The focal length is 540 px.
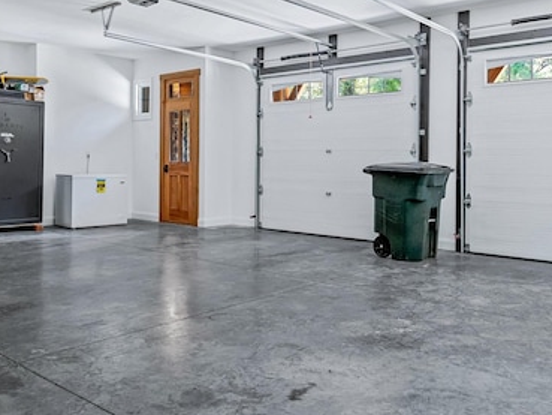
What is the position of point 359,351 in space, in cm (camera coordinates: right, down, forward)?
(46, 79, 301)

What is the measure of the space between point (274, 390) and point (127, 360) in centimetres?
84

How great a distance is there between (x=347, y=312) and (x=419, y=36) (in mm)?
4040

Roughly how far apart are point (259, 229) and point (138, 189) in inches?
105

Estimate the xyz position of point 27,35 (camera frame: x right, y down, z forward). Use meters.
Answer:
(-3.58, -2.49, 7.79)

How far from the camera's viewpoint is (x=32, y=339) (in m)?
3.19

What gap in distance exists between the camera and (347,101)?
7239mm

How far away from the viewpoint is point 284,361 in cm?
285

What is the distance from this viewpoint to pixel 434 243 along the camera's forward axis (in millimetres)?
5859

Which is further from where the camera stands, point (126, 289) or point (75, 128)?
point (75, 128)

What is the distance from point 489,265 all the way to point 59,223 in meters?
6.37

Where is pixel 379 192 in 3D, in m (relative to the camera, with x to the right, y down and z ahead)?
(1.13, -0.17, 5.86)

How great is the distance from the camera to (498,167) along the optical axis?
19.6 ft

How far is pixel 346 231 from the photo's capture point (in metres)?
7.32

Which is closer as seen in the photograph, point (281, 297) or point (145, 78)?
point (281, 297)

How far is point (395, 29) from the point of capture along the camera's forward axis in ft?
21.9

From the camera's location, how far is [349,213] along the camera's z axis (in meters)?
7.27

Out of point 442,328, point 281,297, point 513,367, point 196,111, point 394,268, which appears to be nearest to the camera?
point 513,367

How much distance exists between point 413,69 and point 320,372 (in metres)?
4.82

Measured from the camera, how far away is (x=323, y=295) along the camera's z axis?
425cm

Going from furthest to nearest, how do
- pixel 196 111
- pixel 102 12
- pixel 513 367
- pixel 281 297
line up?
1. pixel 196 111
2. pixel 102 12
3. pixel 281 297
4. pixel 513 367

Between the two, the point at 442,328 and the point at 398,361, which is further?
the point at 442,328

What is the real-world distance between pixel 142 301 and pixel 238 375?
5.17ft
